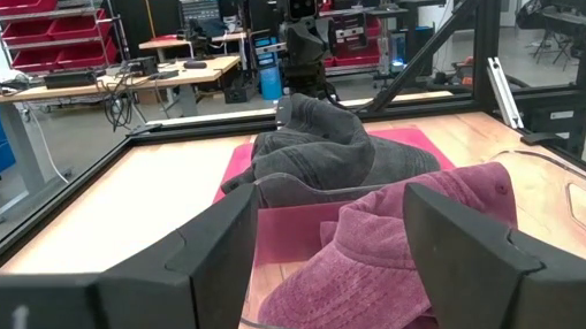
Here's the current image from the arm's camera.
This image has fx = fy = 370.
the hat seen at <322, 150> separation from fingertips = 25.9 centimeters
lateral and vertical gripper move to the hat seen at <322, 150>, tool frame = 1.2 centimeters to the right and 8.1 centimeters down
